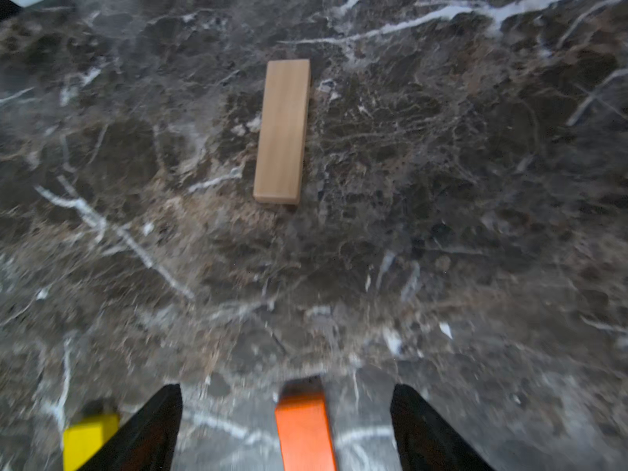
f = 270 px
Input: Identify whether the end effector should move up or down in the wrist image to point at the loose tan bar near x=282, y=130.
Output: up
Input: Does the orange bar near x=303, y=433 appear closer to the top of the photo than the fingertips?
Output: no
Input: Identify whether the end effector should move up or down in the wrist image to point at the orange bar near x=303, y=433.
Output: down
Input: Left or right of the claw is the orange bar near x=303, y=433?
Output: right
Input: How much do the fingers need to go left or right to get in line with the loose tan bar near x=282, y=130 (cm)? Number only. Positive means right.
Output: -0.3
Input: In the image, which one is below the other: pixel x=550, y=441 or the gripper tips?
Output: pixel x=550, y=441
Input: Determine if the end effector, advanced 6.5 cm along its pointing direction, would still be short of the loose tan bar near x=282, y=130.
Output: yes
